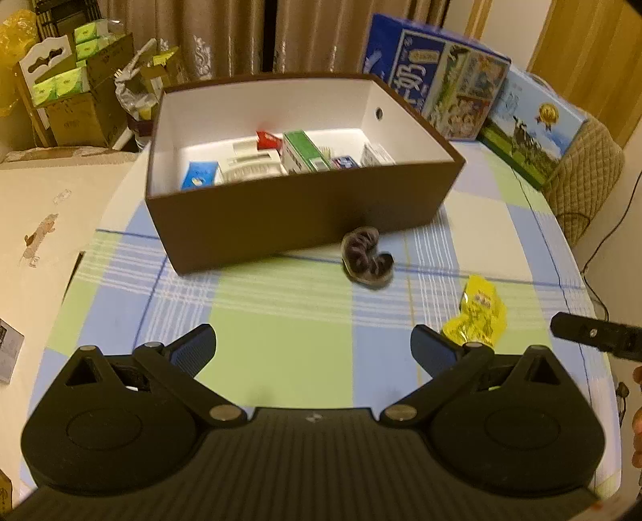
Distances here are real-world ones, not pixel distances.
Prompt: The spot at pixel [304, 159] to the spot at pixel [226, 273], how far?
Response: about 169 millimetres

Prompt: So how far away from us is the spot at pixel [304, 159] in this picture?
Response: about 361 millimetres

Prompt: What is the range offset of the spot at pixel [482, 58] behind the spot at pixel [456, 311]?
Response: about 68 millimetres

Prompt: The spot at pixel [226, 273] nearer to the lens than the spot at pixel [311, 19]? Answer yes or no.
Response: yes

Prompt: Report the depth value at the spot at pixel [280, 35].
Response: about 1167 millimetres

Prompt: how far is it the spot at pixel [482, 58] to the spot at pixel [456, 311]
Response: about 453 millimetres

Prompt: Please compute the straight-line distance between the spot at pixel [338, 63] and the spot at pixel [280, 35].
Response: about 329 millimetres

